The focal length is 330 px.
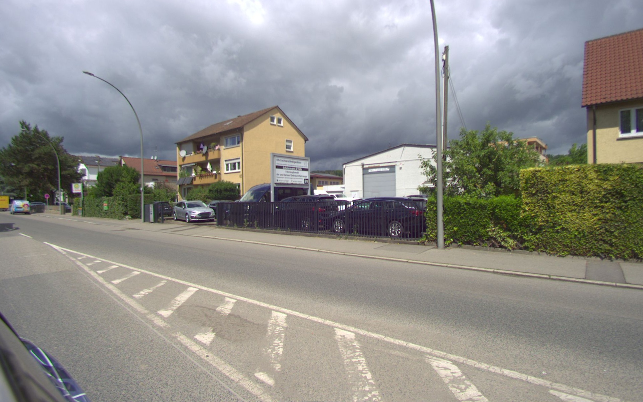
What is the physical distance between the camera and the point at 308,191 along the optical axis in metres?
18.1

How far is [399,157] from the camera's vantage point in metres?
33.7

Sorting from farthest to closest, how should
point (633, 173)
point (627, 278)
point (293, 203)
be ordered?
point (293, 203)
point (633, 173)
point (627, 278)

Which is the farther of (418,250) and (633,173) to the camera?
(418,250)

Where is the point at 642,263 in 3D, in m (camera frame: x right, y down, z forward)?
(7.16, 1.36, 7.33)

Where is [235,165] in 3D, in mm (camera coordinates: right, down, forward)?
(-9836, -4027, 40427)

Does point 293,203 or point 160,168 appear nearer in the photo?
point 293,203

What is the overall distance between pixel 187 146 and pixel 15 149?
2384cm

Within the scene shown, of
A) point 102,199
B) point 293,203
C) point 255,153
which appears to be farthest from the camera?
point 255,153

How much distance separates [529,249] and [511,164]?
2.90 meters

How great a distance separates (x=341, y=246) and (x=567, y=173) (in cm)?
641

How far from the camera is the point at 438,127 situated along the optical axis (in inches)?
394

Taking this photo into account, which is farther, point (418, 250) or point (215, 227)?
point (215, 227)

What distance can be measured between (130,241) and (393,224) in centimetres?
1045

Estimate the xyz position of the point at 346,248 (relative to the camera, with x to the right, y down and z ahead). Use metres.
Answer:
(0.96, 1.51, 10.72)

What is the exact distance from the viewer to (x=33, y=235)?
52.4ft

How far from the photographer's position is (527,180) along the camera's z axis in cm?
865

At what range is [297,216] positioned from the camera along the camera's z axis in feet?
46.7

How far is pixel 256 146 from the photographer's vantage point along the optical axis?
3740 centimetres

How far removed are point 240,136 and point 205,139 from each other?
24.5 feet

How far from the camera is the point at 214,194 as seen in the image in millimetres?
34470

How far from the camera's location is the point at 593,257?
7.96 meters

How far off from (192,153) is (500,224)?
40909 millimetres
